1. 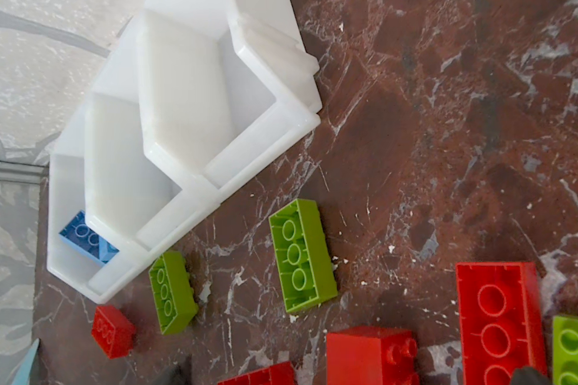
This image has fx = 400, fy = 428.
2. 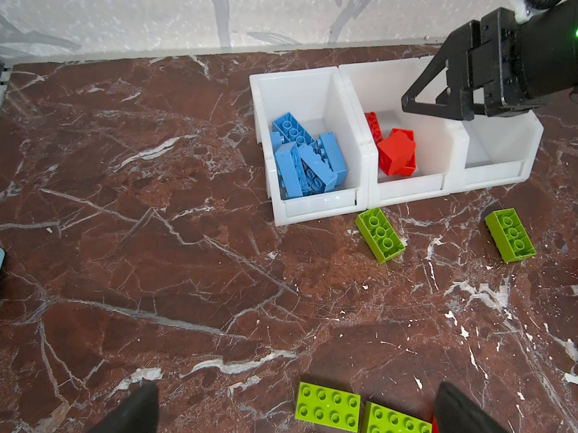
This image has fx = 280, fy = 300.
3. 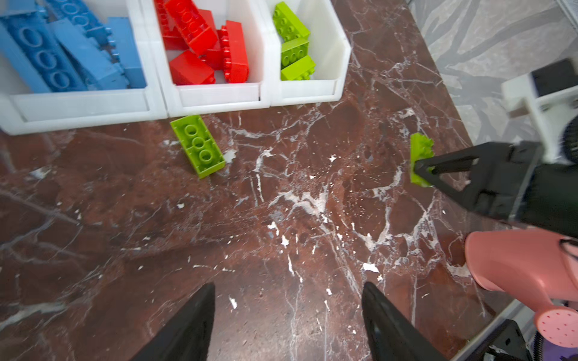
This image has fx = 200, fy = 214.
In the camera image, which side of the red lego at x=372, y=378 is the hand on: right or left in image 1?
left
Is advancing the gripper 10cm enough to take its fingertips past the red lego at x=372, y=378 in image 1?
yes
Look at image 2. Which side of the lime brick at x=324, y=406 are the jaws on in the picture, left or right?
left
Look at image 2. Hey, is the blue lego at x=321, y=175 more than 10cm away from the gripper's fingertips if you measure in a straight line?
yes
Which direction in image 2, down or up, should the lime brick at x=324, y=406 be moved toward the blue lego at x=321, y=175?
up
